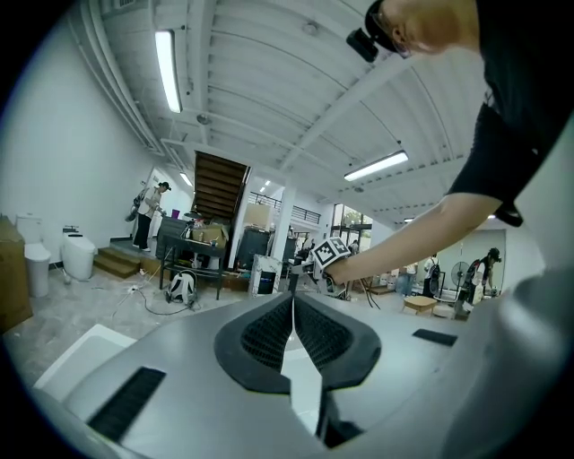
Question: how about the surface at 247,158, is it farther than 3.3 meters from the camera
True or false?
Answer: false

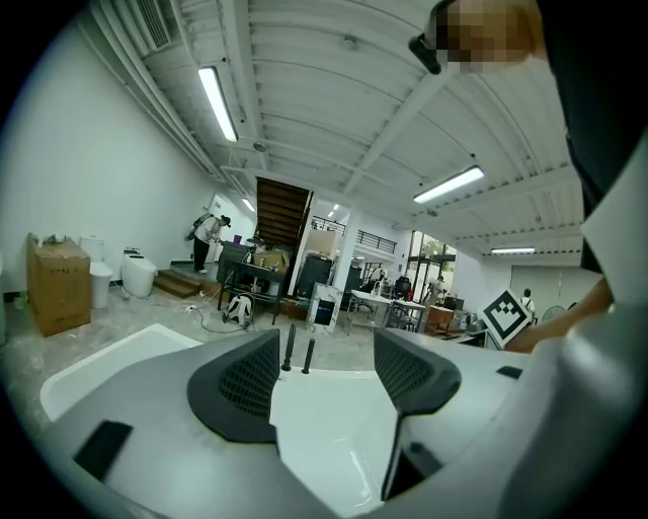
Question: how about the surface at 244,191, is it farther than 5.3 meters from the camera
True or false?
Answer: false

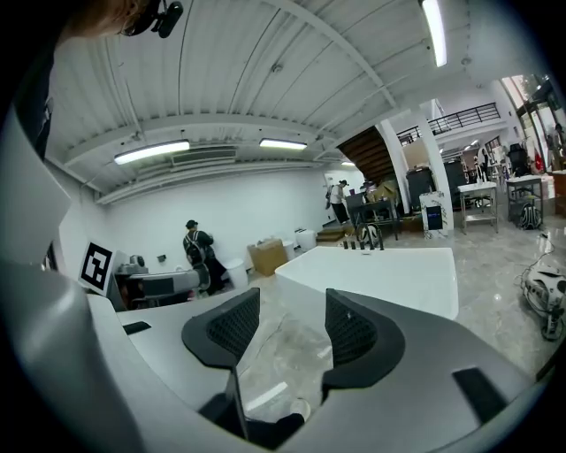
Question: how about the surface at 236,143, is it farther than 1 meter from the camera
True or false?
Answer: true

